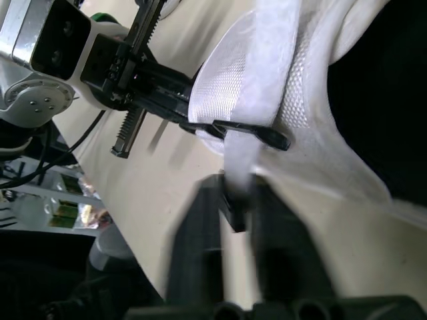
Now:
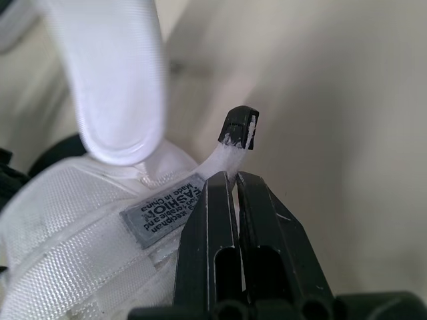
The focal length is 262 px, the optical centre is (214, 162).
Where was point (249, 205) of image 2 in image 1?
on the gripper
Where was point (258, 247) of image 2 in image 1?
on the gripper
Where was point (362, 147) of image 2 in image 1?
out of view
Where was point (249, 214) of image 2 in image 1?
on the gripper
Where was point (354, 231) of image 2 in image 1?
out of view
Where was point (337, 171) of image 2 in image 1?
out of view
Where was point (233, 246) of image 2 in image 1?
on the gripper
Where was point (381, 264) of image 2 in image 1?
out of view
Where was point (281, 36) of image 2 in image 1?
out of view
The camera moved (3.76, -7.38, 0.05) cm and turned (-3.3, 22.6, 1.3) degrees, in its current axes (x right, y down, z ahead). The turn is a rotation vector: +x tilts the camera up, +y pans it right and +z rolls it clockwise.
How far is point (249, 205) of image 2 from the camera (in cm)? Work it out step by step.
In image 1: it moves with the camera, so can't triangulate
Estimated depth ≈ 7.4 cm
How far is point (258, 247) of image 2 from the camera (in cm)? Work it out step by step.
In image 1: it moves with the camera, so can't triangulate
Estimated depth ≈ 6.2 cm
